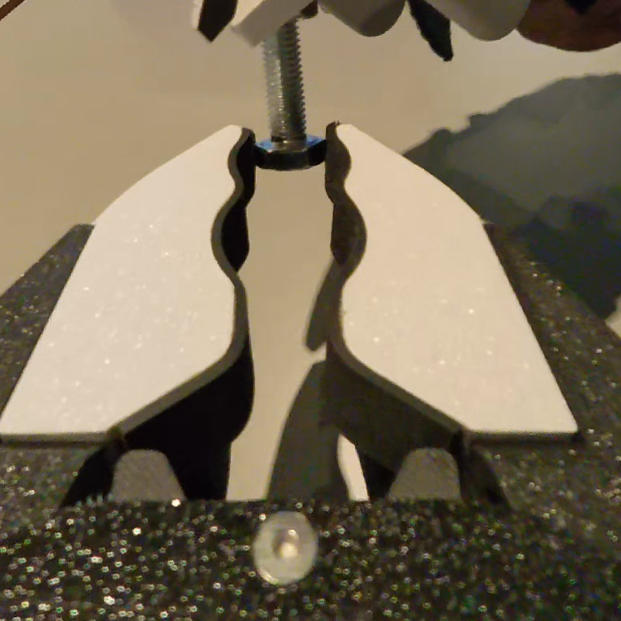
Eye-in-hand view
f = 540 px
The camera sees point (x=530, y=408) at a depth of 7 cm.
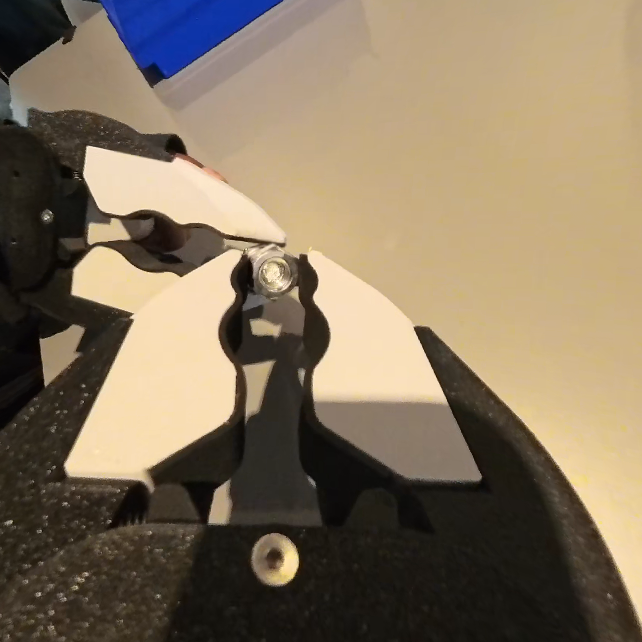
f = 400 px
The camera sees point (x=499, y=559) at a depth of 6 cm.
